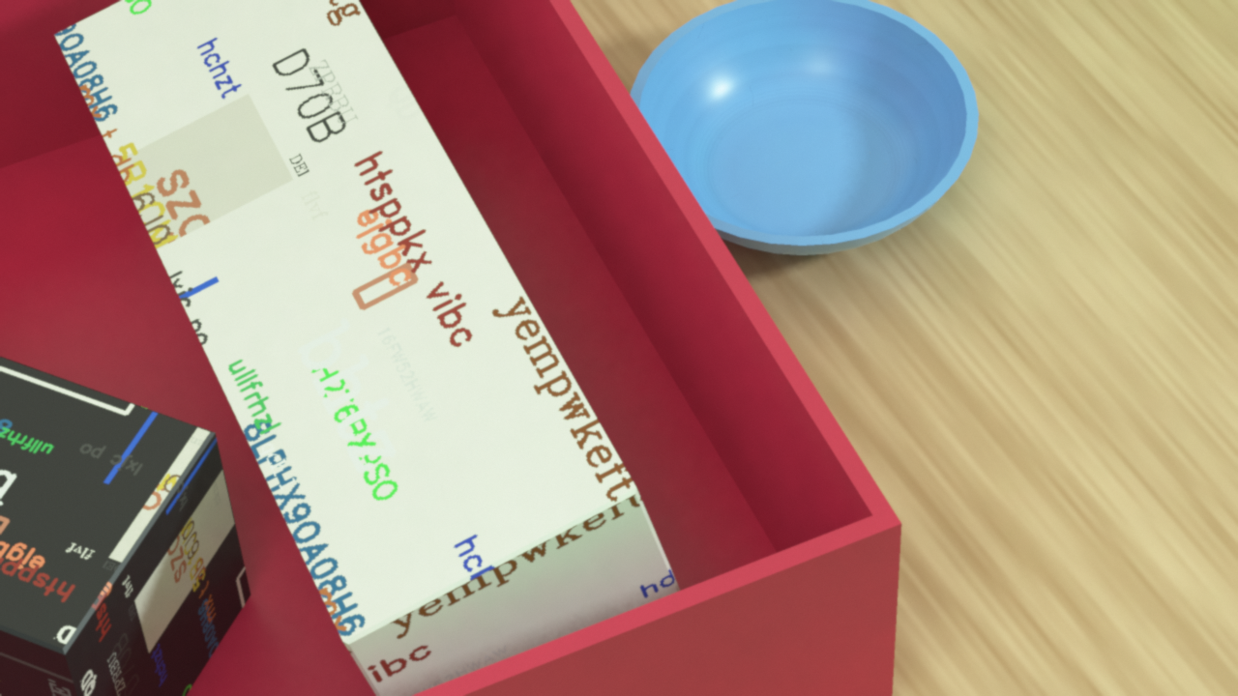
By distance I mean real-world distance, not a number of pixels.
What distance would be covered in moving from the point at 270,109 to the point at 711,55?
0.14 metres

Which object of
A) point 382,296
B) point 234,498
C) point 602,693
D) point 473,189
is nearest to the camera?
point 602,693

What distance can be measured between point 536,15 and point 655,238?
72 mm

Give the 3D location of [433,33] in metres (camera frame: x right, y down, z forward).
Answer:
(-0.051, -0.087, 0.874)

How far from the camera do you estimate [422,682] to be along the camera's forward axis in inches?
27.03

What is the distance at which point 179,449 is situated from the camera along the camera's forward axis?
27.62 inches

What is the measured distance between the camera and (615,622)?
2.162ft

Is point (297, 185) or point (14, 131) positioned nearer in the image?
point (297, 185)

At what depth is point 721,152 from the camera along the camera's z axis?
84.0 cm

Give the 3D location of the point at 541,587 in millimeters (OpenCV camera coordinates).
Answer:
(-17, 52, 679)

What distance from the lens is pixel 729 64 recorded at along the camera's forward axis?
848mm

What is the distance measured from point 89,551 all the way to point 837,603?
0.534 ft

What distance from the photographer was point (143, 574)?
69.3 centimetres

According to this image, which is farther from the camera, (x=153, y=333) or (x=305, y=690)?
(x=153, y=333)

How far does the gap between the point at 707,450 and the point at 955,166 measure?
0.10 m

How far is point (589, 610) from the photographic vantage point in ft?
2.28

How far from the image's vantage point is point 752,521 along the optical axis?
30.05 inches

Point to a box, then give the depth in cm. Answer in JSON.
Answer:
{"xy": [367, 334], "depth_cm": 70.8}
